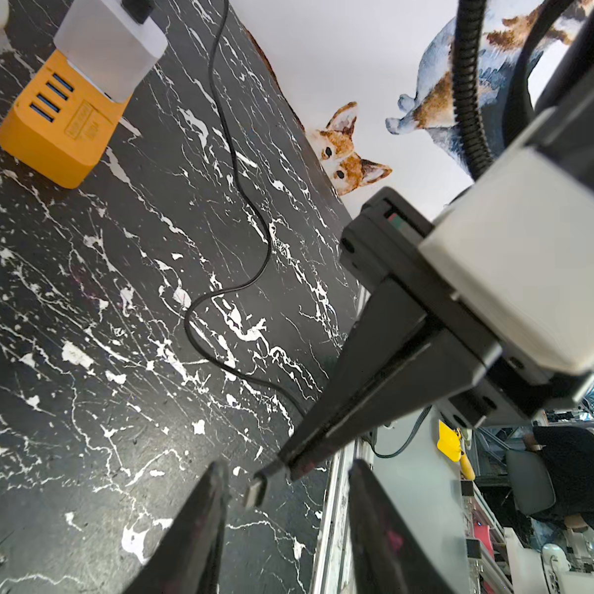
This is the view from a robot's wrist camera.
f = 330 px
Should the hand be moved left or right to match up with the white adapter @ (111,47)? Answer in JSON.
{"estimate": "left"}
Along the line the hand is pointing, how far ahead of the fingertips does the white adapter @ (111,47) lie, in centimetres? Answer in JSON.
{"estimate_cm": 19.7}
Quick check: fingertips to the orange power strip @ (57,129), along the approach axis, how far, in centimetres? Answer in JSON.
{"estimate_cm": 16.4}
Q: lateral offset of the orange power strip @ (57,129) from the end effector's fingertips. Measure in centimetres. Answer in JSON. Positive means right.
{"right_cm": -14.4}
